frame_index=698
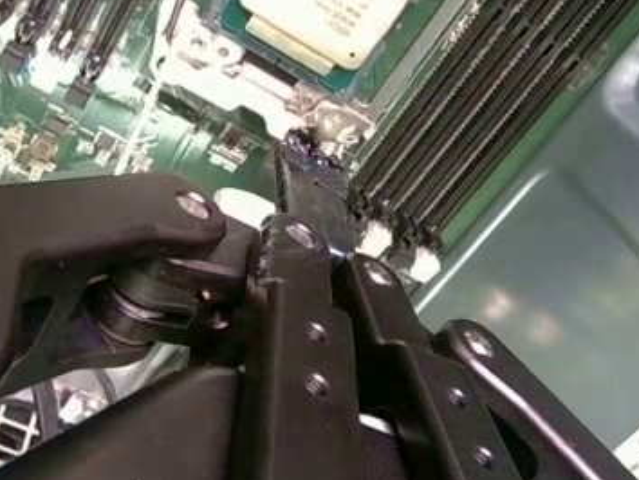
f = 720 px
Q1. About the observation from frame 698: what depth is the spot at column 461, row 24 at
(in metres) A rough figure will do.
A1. 0.22 meters

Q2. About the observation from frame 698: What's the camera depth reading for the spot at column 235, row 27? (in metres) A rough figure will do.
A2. 0.20 meters

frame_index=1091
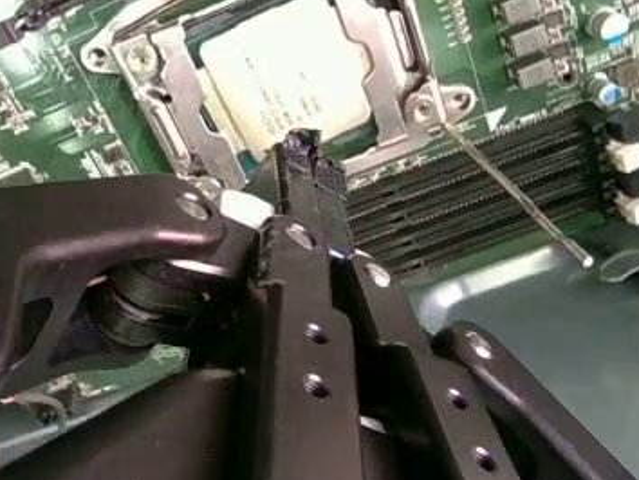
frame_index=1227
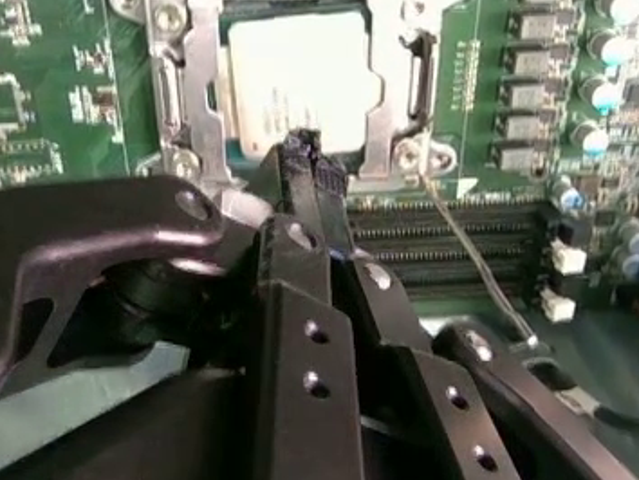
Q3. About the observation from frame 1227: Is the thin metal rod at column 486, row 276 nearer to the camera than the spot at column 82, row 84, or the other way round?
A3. the spot at column 82, row 84

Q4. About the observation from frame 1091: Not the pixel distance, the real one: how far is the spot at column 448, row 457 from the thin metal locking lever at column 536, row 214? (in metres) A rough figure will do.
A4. 0.17 meters

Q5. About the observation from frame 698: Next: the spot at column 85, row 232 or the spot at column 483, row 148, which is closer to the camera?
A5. the spot at column 85, row 232

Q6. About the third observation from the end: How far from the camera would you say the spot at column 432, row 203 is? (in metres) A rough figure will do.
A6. 0.25 meters

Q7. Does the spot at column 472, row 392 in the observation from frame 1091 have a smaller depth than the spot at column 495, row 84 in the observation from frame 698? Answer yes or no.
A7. yes

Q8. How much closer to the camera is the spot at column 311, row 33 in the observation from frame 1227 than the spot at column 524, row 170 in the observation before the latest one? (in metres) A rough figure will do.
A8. 0.03 meters

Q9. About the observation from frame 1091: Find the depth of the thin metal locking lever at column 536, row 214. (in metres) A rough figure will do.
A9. 0.24 meters

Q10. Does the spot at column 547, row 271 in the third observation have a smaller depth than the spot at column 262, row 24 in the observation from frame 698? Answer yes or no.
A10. no

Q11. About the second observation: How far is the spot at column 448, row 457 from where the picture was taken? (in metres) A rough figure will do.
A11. 0.08 meters

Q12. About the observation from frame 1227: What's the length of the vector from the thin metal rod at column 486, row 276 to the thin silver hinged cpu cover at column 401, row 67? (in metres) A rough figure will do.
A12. 0.08 meters

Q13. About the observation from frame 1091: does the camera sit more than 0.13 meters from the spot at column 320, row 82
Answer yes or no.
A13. yes

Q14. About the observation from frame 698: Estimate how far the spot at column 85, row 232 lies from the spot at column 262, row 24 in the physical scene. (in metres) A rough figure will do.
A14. 0.13 meters

